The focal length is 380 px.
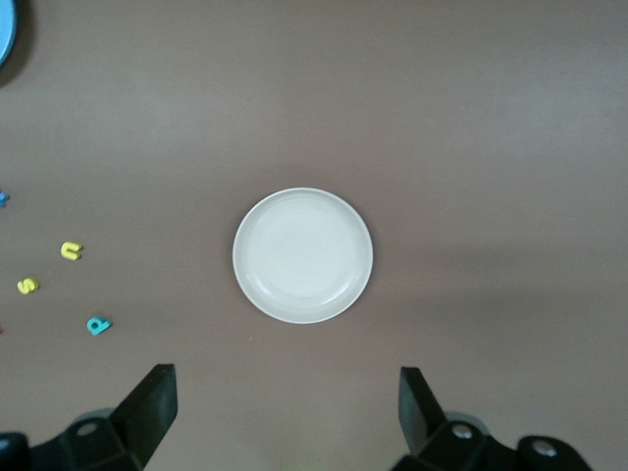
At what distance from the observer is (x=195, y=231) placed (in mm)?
559

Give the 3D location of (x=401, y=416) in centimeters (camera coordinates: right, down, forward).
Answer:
(3.2, 6.8, 14.3)

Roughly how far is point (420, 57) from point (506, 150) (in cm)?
17.7

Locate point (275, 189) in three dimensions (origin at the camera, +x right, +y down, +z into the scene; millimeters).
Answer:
(-59, -68, 547)

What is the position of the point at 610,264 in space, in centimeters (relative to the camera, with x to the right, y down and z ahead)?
(43.8, 4.1, 55.9)

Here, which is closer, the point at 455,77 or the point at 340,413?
the point at 455,77

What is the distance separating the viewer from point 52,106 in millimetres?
529

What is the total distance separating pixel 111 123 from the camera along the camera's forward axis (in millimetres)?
532

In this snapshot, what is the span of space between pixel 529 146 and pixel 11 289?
799mm

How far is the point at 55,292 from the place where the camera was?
57.9cm

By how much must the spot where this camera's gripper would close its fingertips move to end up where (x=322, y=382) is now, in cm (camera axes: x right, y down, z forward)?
(2.0, 17.0, 43.6)

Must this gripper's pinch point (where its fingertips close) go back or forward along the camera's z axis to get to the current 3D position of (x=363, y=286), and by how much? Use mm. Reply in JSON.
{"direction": "forward", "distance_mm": 383}

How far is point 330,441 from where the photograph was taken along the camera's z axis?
0.619 m

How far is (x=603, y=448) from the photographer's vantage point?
0.611m

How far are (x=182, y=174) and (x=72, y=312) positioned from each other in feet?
0.926

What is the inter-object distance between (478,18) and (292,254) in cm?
40.9

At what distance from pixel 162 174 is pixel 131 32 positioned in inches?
7.56

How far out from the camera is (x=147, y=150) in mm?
539

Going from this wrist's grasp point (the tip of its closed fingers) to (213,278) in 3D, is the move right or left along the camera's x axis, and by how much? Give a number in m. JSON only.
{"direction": "left", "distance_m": 0.144}

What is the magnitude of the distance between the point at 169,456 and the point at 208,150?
508mm

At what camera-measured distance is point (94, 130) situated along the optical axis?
535 mm

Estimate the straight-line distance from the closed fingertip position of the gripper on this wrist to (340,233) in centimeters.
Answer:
39.6

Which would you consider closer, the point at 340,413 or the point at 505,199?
the point at 505,199

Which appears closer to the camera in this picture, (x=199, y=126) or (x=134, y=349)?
(x=199, y=126)

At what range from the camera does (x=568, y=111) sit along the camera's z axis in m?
0.521
